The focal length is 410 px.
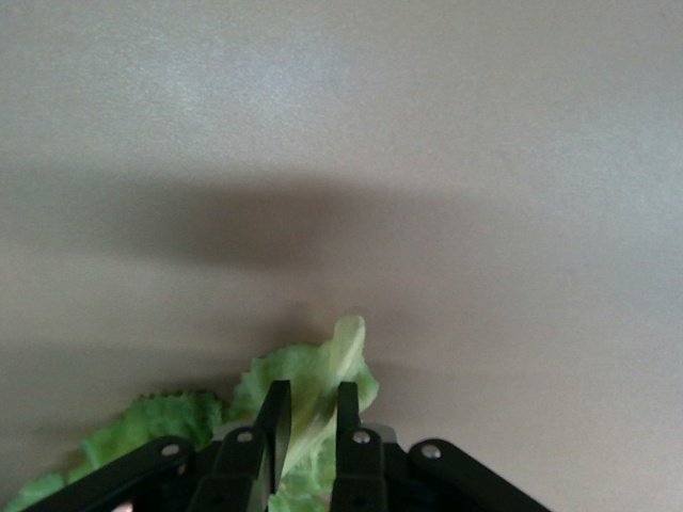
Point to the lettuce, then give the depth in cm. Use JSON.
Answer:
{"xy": [312, 400], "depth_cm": 14.9}

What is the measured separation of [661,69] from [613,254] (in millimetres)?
79

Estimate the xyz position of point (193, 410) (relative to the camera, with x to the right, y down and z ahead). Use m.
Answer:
(-0.060, 0.061, 0.163)

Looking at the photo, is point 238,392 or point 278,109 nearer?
point 278,109

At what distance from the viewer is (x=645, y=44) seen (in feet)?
0.545

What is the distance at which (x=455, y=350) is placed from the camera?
18.3 cm

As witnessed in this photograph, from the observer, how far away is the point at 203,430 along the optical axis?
162 millimetres

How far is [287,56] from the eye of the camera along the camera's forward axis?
0.468 ft

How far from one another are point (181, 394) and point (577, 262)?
0.588 feet

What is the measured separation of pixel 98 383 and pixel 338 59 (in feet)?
0.495

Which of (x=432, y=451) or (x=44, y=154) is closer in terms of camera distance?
(x=432, y=451)

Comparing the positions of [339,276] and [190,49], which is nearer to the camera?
[190,49]

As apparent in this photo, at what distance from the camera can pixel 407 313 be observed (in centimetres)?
17.4

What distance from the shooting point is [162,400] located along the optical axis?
0.534ft

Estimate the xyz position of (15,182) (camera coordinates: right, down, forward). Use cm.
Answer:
(-11.0, -2.5, 13.6)

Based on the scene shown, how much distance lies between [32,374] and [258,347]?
3.26 inches

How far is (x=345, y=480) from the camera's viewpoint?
0.305ft

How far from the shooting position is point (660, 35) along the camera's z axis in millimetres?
166
